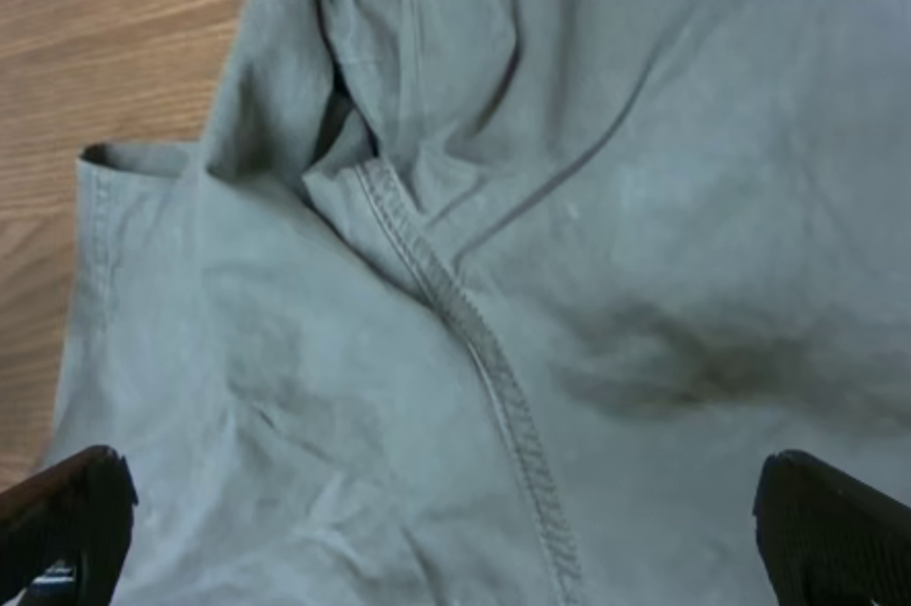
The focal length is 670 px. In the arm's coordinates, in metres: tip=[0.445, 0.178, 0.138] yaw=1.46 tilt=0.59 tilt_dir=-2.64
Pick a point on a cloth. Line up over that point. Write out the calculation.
Cloth: at (625, 213)
Where the gripper would land: (597, 361)
Error right in the image ≈ 0.009 m
Error up in the image ≈ 0.051 m
Image right, in the arm's axes = (cos(yaw), sin(yaw)) = (cos(1.46), sin(1.46)) = (0.111, 0.994)
Image up, in the arm's axes = (-sin(yaw), cos(yaw)) = (-0.994, 0.111)
Move = error right · image right + error up · image up = 0.009 · (0.111, 0.994) + 0.051 · (-0.994, 0.111) = (-0.050, 0.015) m
Target = tip + move = (0.445, 0.178) + (-0.050, 0.015) = (0.395, 0.193) m
Length of the move = √((-0.050)² + 0.015²) = 0.052 m
Lined up before moving (within 0.02 m)? 0.052 ≥ 0.02, so no
